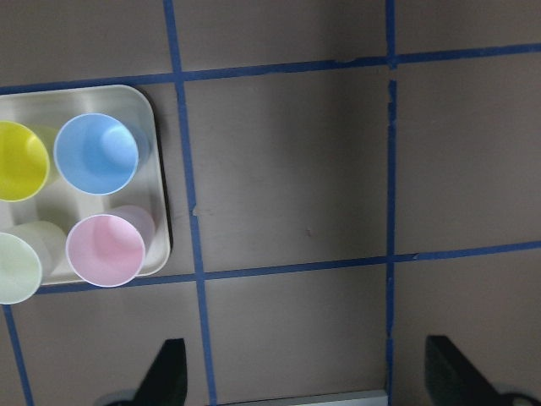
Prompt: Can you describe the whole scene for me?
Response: The camera looks down on a grey surface marked with a grid of blue lines. On the left, a white tray holds several pastel-coloured cups lying on their sides. Dark gripper fingers show at the bottom edge, along with part of a pale object between them.

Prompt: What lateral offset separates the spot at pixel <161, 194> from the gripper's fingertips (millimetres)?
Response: 143 to the left

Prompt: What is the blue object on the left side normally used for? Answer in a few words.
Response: Holding drinks

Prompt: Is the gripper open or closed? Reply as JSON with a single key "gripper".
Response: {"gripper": "open"}

